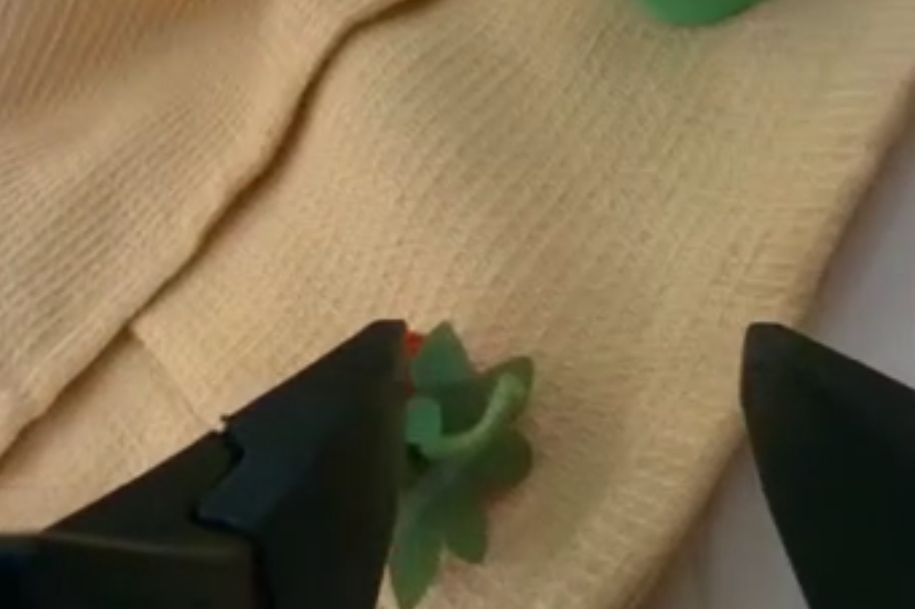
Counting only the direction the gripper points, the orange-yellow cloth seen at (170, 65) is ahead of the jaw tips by 13 cm.
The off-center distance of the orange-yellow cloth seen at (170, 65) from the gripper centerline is 10 cm left.
